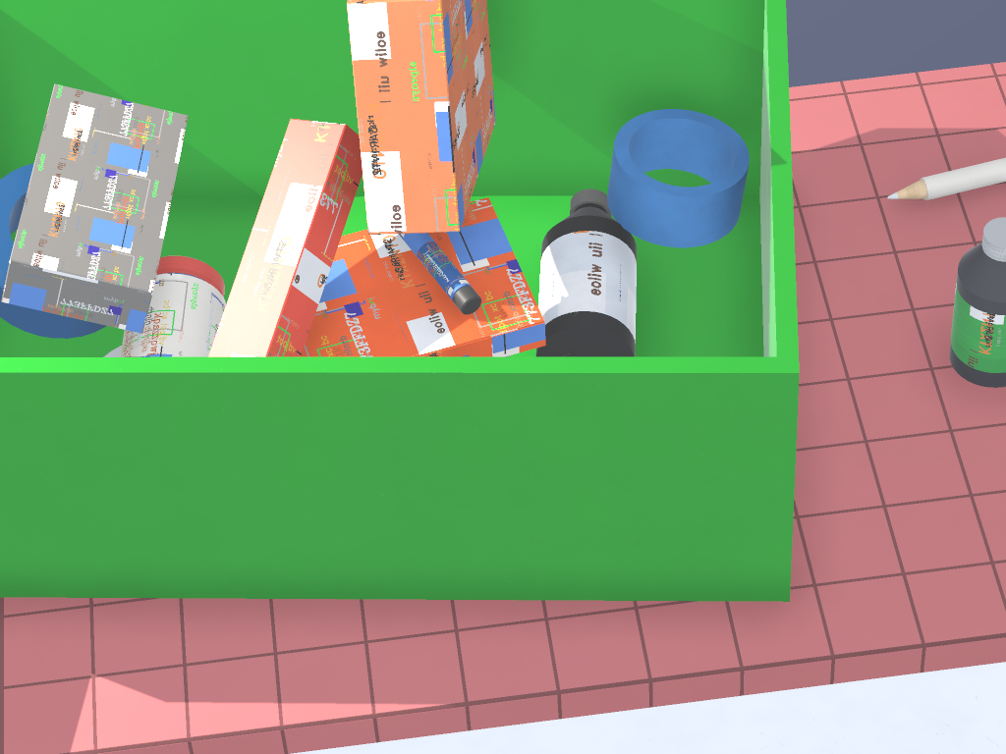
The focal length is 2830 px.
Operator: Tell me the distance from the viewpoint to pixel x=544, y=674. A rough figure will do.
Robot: The distance from the camera to pixel x=544, y=674 is 1.8 meters.
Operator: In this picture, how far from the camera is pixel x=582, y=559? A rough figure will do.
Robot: The estimated depth of pixel x=582, y=559 from the camera is 1.8 meters.
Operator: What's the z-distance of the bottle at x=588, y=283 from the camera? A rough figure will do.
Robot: The depth of the bottle at x=588, y=283 is 2.0 meters.
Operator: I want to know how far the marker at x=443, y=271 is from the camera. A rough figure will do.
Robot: The z-distance from the camera to the marker at x=443, y=271 is 1.9 meters.
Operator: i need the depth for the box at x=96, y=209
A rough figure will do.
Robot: The distance between the lens and the box at x=96, y=209 is 1.8 meters.
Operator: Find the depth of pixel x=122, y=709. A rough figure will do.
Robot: Along the camera's viewing axis, pixel x=122, y=709 is 1.8 meters out.
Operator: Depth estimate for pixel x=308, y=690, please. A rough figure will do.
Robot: Measured from the camera, pixel x=308, y=690 is 1.8 meters away.
